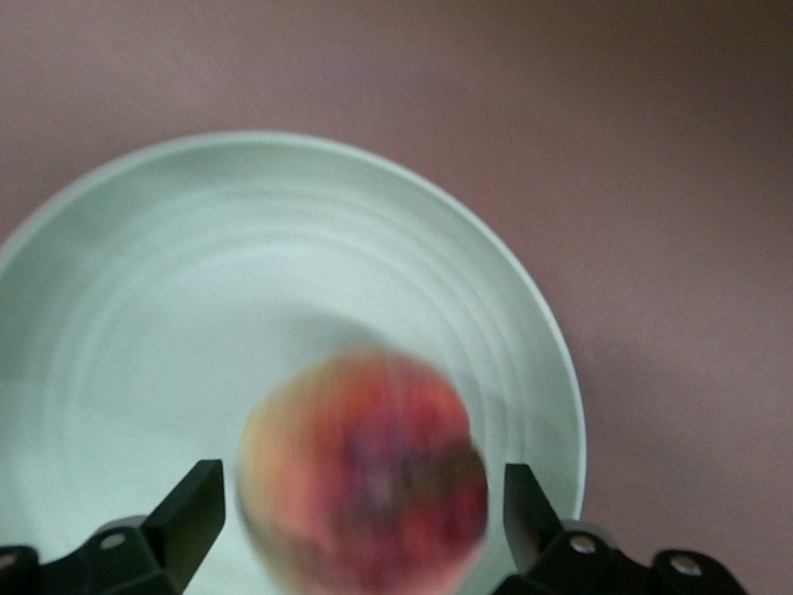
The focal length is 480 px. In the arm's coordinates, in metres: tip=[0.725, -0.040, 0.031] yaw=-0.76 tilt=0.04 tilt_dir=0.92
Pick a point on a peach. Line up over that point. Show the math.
Peach: pixel (362, 480)
Where the gripper would land: (368, 474)
Gap right in the picture ≈ 0.000 m
Gap up in the picture ≈ 0.010 m
Picture right, in the arm's axes = (cos(yaw), sin(yaw)) = (cos(-0.76), sin(-0.76)) = (0.725, -0.689)
Picture up, in the arm's axes = (-sin(yaw), cos(yaw)) = (0.689, 0.725)
Move = gap right * picture right + gap up * picture up = 0.000 * (0.725, -0.689) + 0.010 * (0.689, 0.725) = (0.007, 0.007) m
New position = tip + move = (0.725, -0.040) + (0.007, 0.007) = (0.732, -0.033) m
Distance to move = sqrt(0.007^2 + 0.007^2) = 0.010 m
Lined up to begin with (within 0.02 m)? 0.010 < 0.02, so yes
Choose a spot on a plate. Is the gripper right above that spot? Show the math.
Plate: pixel (211, 263)
Where the gripper would land: (368, 474)
Gap right in the picture ≈ -0.060 m
Gap up in the picture ≈ 0.072 m
Picture right, in the arm's axes = (cos(yaw), sin(yaw)) = (cos(-0.76), sin(-0.76)) = (0.725, -0.689)
Picture up, in the arm's axes = (-sin(yaw), cos(yaw)) = (0.689, 0.725)
Move = gap right * picture right + gap up * picture up = -0.060 * (0.725, -0.689) + 0.072 * (0.689, 0.725) = (0.006, 0.094) m
New position = tip + move = (0.725, -0.040) + (0.006, 0.094) = (0.731, 0.054) m
Distance to move = sqrt(0.006^2 + 0.094^2) = 0.094 m
Lined up (within 0.02 m)? 0.094 >= 0.02, so no
